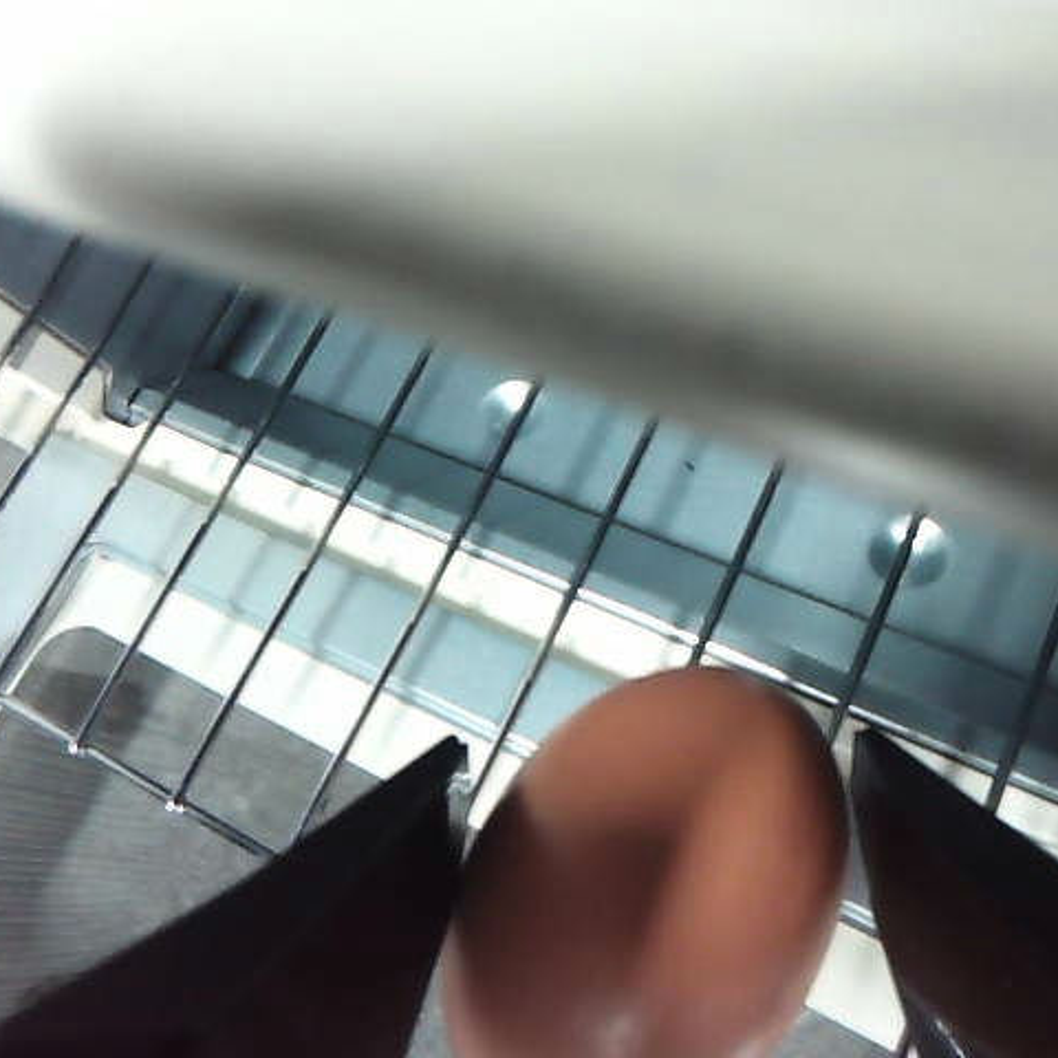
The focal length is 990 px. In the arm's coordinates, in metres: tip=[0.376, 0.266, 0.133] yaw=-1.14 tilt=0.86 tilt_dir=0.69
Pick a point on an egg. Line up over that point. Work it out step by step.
Egg: at (653, 891)
Where the gripper would land: (666, 764)
Offset right in the image ≈ 0.004 m
Offset up in the image ≈ -0.016 m
Image right, in the arm's axes = (cos(yaw), sin(yaw)) = (cos(-1.14), sin(-1.14)) = (0.418, -0.909)
Image up, in the arm's axes = (-sin(yaw), cos(yaw)) = (0.909, 0.418)
Move = offset right × image right + offset up × image up = 0.004 × (0.418, -0.909) + (-0.016) × (0.909, 0.418) = (-0.013, -0.010) m
New position = tip + move = (0.376, 0.266) + (-0.013, -0.010) = (0.363, 0.256) m
Length of the move = √((-0.013)² + (-0.010)²) = 0.016 m
Lined up to begin with (within 0.02 m)? 0.016 < 0.02, so yes
